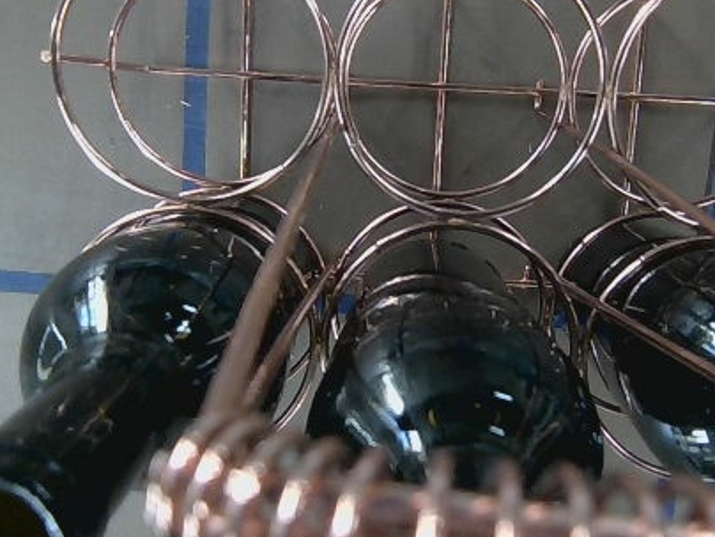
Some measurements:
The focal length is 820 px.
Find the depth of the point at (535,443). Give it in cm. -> 16.5 cm
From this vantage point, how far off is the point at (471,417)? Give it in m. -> 0.164 m
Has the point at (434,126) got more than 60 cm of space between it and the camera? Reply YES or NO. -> NO
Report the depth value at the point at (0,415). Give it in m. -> 0.407 m
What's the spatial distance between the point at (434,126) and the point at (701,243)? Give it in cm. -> 14.4 cm
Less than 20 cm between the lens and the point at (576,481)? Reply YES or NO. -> YES
